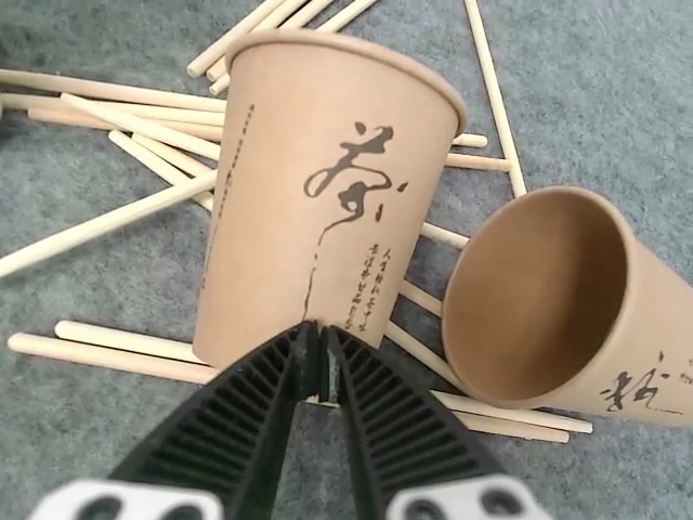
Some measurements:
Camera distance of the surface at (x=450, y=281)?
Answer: 19.2 cm.
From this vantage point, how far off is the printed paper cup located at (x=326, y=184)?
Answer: 12.0 cm.
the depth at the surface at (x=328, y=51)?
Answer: 11.4 cm.
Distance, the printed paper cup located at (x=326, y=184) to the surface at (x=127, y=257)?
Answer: 8.2 cm.
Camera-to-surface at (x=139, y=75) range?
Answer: 18.5 cm.
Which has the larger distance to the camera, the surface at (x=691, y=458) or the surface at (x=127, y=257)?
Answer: The surface at (x=691, y=458).
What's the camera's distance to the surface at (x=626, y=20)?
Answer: 29.0 cm.
